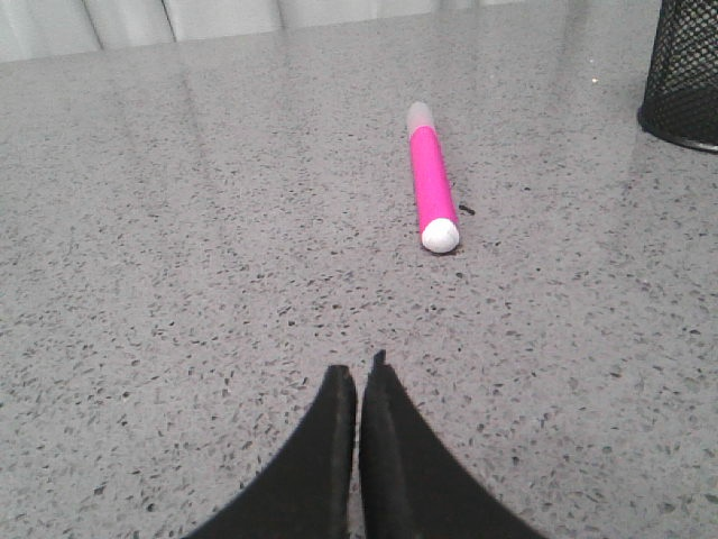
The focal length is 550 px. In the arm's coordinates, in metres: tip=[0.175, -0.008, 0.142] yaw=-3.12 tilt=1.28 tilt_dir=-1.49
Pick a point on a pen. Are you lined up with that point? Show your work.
Pen: pixel (433, 179)
Going straight down, the gripper lands at: (383, 511)
Offset right in the picture ~ 0.029 m
Offset up in the picture ~ 0.151 m
Picture right, in the arm's axes = (cos(yaw), sin(yaw)) = (cos(-3.12), sin(-3.12)) = (-1.000, -0.022)
Picture up, in the arm's axes = (-sin(yaw), cos(yaw)) = (0.022, -1.000)
Move = offset right * picture right + offset up * picture up = 0.029 * (-1.000, -0.022) + 0.151 * (0.022, -1.000) = (-0.026, -0.152) m
Target = tip + move = (0.175, -0.008) + (-0.026, -0.152) = (0.149, -0.160) m
Length of the move = sqrt((-0.026)**2 + (-0.152)**2) = 0.154 m
Lined up (within 0.02 m)? 0.154 >= 0.02, so no
